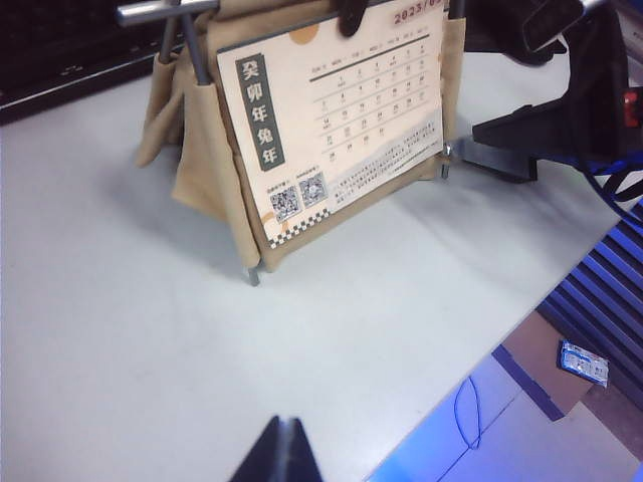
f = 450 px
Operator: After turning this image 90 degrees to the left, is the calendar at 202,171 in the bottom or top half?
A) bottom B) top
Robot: A
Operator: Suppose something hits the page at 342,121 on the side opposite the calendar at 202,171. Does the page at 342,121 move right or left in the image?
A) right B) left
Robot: B
